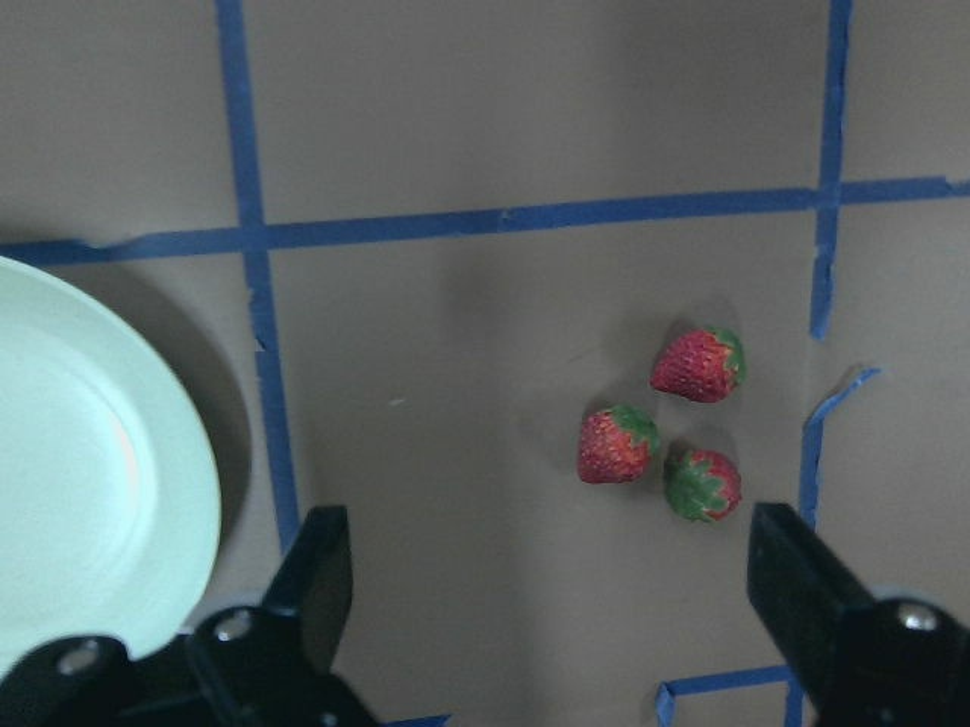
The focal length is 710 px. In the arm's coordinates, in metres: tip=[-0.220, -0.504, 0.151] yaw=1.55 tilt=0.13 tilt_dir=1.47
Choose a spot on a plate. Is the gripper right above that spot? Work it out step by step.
Plate: at (109, 483)
Where the gripper would land: (489, 379)
Error right in the picture ≈ -0.154 m
Error up in the picture ≈ -0.034 m
Picture right, in the arm's axes = (cos(yaw), sin(yaw)) = (cos(1.55), sin(1.55)) = (0.021, 1.000)
Picture up, in the arm's axes = (-sin(yaw), cos(yaw)) = (-1.000, 0.021)
Move = error right × picture right + error up × picture up = -0.154 × (0.021, 1.000) + (-0.034) × (-1.000, 0.021) = (0.031, -0.155) m
Target = tip + move = (-0.220, -0.504) + (0.031, -0.155) = (-0.189, -0.659) m
Distance to move = √(0.031² + (-0.155)²) = 0.158 m
Lined up (within 0.02 m)? 0.158 ≥ 0.02, so no
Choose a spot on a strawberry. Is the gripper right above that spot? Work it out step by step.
Strawberry: at (702, 367)
Where the gripper would land: (489, 379)
Error right in the picture ≈ 0.083 m
Error up in the picture ≈ 0.008 m
Picture right, in the arm's axes = (cos(yaw), sin(yaw)) = (cos(1.55), sin(1.55)) = (0.021, 1.000)
Picture up, in the arm's axes = (-sin(yaw), cos(yaw)) = (-1.000, 0.021)
Move = error right × picture right + error up × picture up = 0.083 × (0.021, 1.000) + 0.008 × (-1.000, 0.021) = (-0.006, 0.083) m
Target = tip + move = (-0.220, -0.504) + (-0.006, 0.083) = (-0.226, -0.421) m
Distance to move = √((-0.006)² + 0.083²) = 0.083 m
Lined up (within 0.02 m)? 0.083 ≥ 0.02, so no
